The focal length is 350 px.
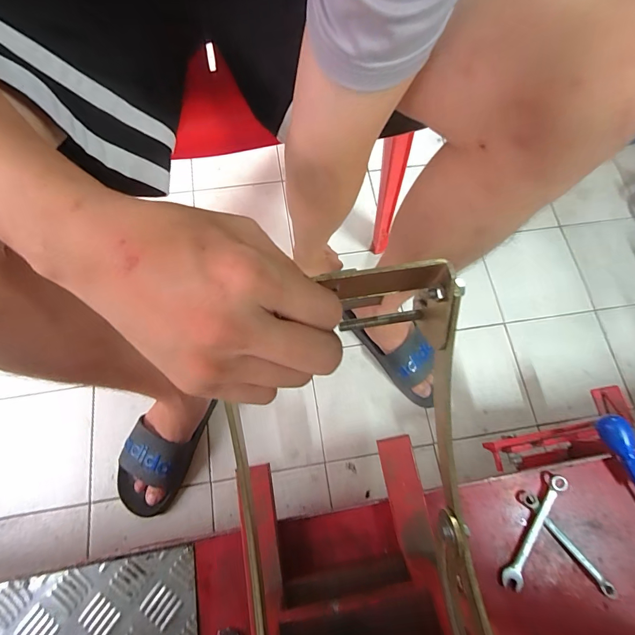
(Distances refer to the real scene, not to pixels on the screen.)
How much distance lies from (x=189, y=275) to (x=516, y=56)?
242 mm

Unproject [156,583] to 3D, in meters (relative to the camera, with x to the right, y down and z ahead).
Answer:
(-0.184, 0.305, 0.404)

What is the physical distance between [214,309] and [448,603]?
0.948 ft

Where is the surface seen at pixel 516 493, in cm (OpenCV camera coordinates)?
(25.4, 22.4, 44.9)

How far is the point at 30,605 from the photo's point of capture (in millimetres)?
393

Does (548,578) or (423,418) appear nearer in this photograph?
(548,578)

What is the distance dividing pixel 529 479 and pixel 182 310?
501 millimetres

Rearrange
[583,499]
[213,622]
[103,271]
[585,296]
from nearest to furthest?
[103,271], [213,622], [583,499], [585,296]

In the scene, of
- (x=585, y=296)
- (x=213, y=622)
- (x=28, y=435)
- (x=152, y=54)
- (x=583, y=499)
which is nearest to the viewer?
(x=152, y=54)

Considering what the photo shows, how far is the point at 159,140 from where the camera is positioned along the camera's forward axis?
1.105ft

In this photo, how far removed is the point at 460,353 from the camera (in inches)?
27.29

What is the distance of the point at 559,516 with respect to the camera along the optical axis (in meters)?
0.43

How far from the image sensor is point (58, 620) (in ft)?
1.28

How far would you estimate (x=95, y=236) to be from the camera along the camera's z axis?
0.502 ft

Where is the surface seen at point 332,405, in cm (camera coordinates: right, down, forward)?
(2.8, 16.3, 64.9)

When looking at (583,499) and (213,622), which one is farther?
(583,499)

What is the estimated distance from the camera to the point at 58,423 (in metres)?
0.62

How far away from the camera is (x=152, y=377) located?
460mm

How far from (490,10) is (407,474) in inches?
16.94

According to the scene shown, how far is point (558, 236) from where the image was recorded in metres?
0.78

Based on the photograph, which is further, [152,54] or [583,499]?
[583,499]

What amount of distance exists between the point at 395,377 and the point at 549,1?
1.701ft

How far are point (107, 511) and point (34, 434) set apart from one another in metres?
0.20
